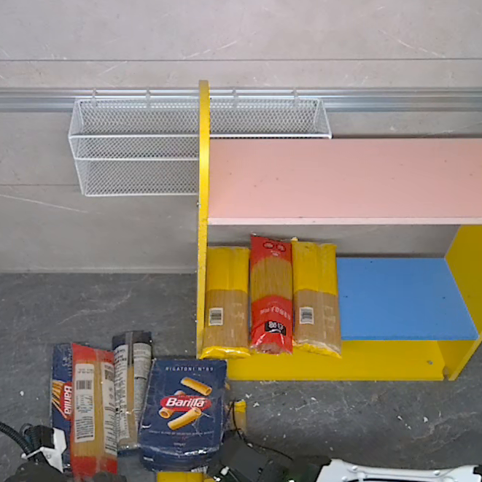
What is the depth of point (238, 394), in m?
1.02
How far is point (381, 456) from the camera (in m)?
0.94
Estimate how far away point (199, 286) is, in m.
0.84
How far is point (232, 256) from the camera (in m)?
1.02
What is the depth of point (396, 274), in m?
1.02
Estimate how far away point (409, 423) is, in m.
0.99
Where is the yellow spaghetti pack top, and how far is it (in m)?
(227, 272), 0.997 m
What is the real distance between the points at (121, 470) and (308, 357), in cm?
37.9
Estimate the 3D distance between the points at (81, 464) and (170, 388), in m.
0.20
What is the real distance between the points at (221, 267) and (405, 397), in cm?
43.4
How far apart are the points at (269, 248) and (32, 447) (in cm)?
59.5
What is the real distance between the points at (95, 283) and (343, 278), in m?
0.55
